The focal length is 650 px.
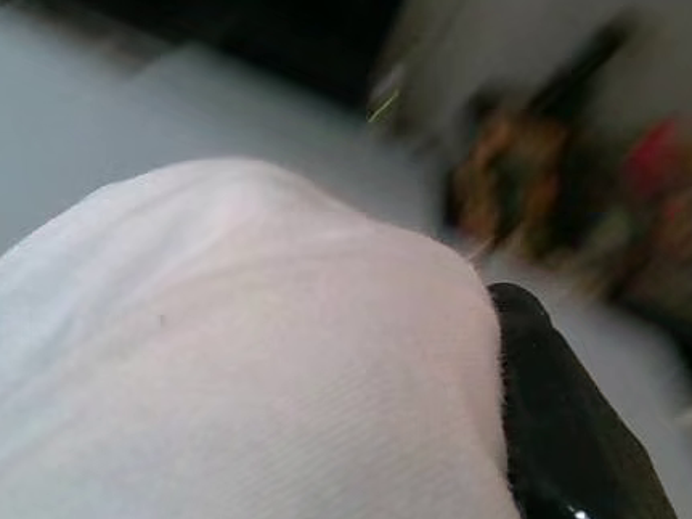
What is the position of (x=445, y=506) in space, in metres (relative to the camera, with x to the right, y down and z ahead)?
(0.011, 0.028, 0.073)

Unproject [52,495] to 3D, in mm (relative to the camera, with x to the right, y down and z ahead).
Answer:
(-33, 27, 74)

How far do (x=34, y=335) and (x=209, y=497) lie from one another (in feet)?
0.14

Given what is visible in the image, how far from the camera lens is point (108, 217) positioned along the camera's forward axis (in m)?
0.12

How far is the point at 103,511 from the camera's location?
0.235 ft

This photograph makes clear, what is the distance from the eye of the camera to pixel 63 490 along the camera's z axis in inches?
2.91

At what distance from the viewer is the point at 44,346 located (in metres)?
0.09

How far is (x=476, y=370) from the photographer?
0.225 ft

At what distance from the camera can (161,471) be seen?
7.4 cm

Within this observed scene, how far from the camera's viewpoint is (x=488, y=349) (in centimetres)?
7.1

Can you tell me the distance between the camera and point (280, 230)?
9.4cm

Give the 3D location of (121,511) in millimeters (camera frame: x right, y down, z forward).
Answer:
(-24, 28, 71)

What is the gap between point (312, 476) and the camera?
0.236 feet
